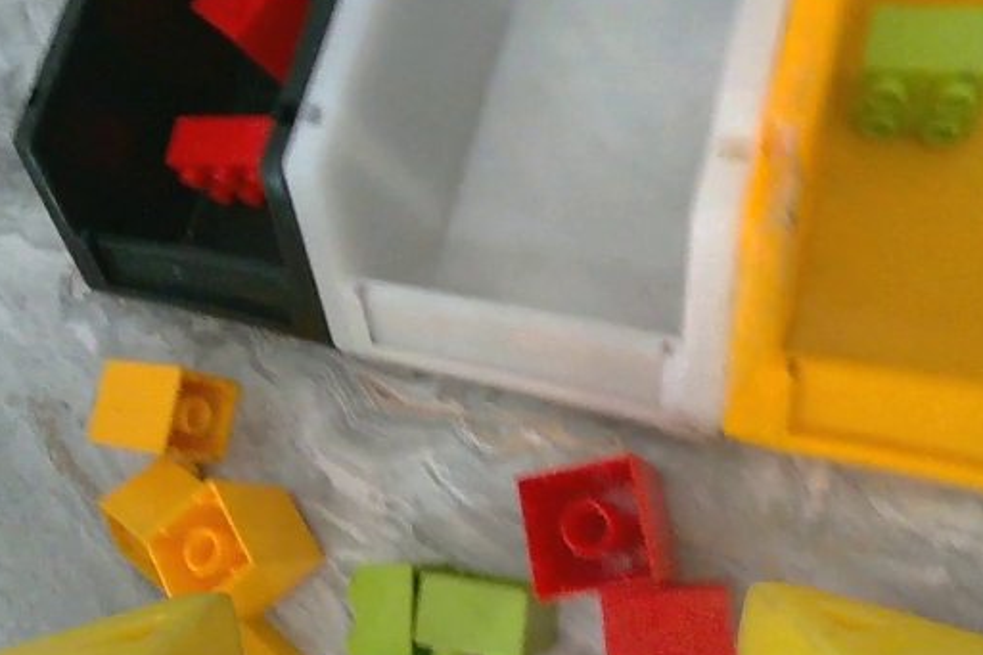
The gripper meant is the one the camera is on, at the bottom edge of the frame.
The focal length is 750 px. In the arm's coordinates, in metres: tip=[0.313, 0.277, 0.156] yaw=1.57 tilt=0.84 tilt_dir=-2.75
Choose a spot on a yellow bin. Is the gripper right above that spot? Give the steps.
Yellow bin: at (914, 316)
Going straight down, the gripper lands at: (654, 603)
Offset right in the image ≈ 0.073 m
Offset up in the image ≈ 0.074 m
Image right, in the arm's axes = (cos(yaw), sin(yaw)) = (cos(1.57), sin(1.57)) = (0.001, 1.000)
Image up, in the arm's axes = (-sin(yaw), cos(yaw)) = (-1.000, 0.001)
Move = offset right · image right + offset up · image up = 0.073 · (0.001, 1.000) + 0.074 · (-1.000, 0.001) = (-0.074, 0.073) m
Target = tip + move = (0.313, 0.277) + (-0.074, 0.073) = (0.239, 0.350) m
Length of the move = √((-0.074)² + 0.073²) = 0.104 m
Lined up (within 0.02 m)? 0.104 ≥ 0.02, so no
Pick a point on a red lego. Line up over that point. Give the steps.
Red lego: at (596, 521)
Going straight down, the gripper lands at: (654, 603)
Offset right in the image ≈ -0.013 m
Offset up in the image ≈ 0.021 m
Image right, in the arm's axes = (cos(yaw), sin(yaw)) = (cos(1.57), sin(1.57)) = (0.001, 1.000)
Image up, in the arm's axes = (-sin(yaw), cos(yaw)) = (-1.000, 0.001)
Move = offset right · image right + offset up · image up = -0.013 · (0.001, 1.000) + 0.021 · (-1.000, 0.001) = (-0.021, -0.013) m
Target = tip + move = (0.313, 0.277) + (-0.021, -0.013) = (0.292, 0.264) m
Length of the move = √((-0.021)² + (-0.013)²) = 0.025 m
Lined up before the move (within 0.02 m)? 0.025 ≥ 0.02, so no
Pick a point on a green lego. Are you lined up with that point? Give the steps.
Green lego: at (936, 58)
Going straight down, the gripper lands at: (654, 603)
Offset right in the image ≈ 0.084 m
Offset up in the image ≈ 0.130 m
Image right, in the arm's axes = (cos(yaw), sin(yaw)) = (cos(1.57), sin(1.57)) = (0.001, 1.000)
Image up, in the arm's axes = (-sin(yaw), cos(yaw)) = (-1.000, 0.001)
Move = offset right · image right + offset up · image up = 0.084 · (0.001, 1.000) + 0.130 · (-1.000, 0.001) = (-0.130, 0.084) m
Target = tip + move = (0.313, 0.277) + (-0.130, 0.084) = (0.183, 0.361) m
Length of the move = √((-0.130)² + 0.084²) = 0.155 m
Lined up (within 0.02 m)? 0.155 ≥ 0.02, so no
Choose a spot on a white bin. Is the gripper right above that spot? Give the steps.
White bin: at (527, 135)
Going straight down, the gripper lands at: (654, 603)
Offset right in the image ≈ -0.036 m
Offset up in the image ≈ 0.158 m
Image right, in the arm's axes = (cos(yaw), sin(yaw)) = (cos(1.57), sin(1.57)) = (0.001, 1.000)
Image up, in the arm's axes = (-sin(yaw), cos(yaw)) = (-1.000, 0.001)
Move = offset right · image right + offset up · image up = -0.036 · (0.001, 1.000) + 0.158 · (-1.000, 0.001) = (-0.158, -0.036) m
Target = tip + move = (0.313, 0.277) + (-0.158, -0.036) = (0.155, 0.241) m
Length of the move = √((-0.158)² + (-0.036)²) = 0.162 m
Lined up (within 0.02 m)? 0.162 ≥ 0.02, so no
